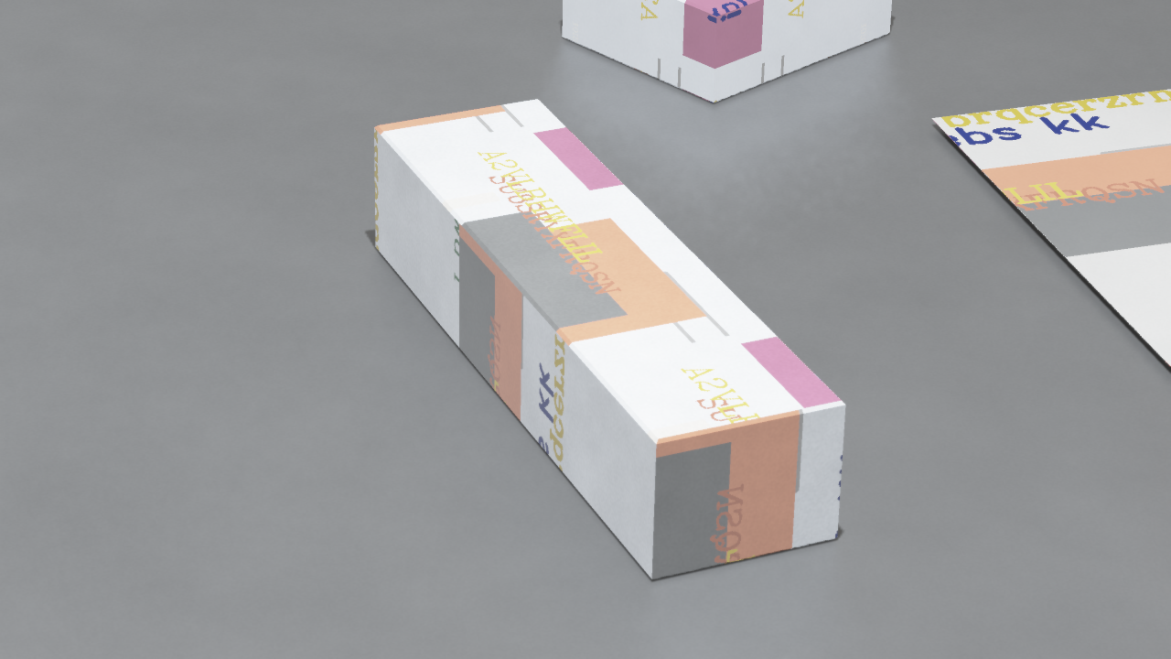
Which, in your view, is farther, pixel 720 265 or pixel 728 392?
pixel 720 265

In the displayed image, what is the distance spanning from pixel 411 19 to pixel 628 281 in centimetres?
25.4

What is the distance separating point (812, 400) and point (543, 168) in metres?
0.13

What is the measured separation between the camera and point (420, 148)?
2.867 feet

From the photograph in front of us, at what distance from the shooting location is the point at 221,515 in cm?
78.3

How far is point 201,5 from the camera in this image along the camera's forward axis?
1.05 metres

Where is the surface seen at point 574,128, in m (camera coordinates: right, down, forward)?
(-0.003, -0.058, 0.974)

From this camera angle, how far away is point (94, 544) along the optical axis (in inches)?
30.37

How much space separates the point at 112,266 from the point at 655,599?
0.693 ft

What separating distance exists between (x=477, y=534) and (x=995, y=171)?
0.24m

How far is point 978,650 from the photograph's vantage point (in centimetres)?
74.0

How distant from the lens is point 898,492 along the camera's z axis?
2.618 ft

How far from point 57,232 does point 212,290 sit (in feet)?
0.18

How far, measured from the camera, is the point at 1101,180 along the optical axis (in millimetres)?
944

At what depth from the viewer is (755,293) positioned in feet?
2.91

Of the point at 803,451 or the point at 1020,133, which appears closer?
the point at 803,451

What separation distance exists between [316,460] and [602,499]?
0.241ft

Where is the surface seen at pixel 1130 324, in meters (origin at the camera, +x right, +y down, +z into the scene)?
(0.141, -0.001, 0.869)

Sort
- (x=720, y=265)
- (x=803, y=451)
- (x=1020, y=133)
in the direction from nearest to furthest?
(x=803, y=451) < (x=720, y=265) < (x=1020, y=133)

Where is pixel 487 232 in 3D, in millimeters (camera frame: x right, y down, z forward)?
(-24, -24, 832)

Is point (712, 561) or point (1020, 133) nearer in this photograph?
point (712, 561)

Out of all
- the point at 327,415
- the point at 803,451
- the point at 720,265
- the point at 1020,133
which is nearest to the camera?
the point at 803,451

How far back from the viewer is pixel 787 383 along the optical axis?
0.77 m
